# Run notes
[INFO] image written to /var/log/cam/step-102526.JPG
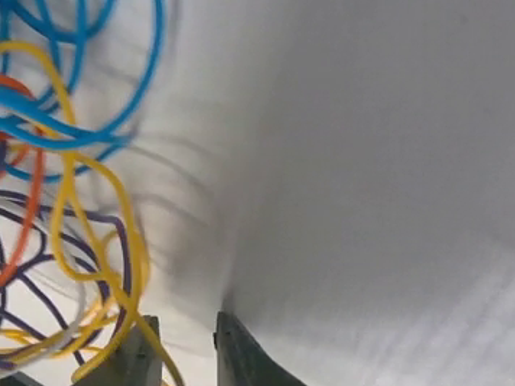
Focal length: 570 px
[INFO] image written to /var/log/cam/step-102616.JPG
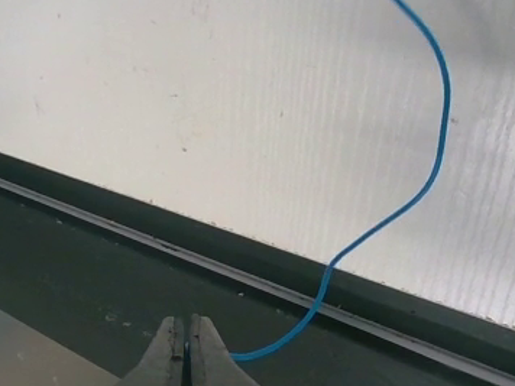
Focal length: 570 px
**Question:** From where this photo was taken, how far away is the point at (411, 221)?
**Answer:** 0.250 meters

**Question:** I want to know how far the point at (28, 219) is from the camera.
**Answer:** 0.402 meters

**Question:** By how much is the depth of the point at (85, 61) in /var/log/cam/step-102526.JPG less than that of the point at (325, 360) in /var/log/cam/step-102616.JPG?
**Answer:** 0.173 meters

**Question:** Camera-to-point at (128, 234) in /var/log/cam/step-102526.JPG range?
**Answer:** 0.146 meters

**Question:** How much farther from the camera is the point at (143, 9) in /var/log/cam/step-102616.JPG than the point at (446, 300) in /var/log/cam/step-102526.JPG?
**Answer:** 0.153 meters

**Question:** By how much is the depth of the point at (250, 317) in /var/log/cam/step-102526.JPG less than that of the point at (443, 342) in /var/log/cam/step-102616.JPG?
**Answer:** 0.109 meters

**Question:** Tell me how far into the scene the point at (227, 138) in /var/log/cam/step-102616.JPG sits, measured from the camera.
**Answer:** 0.283 meters

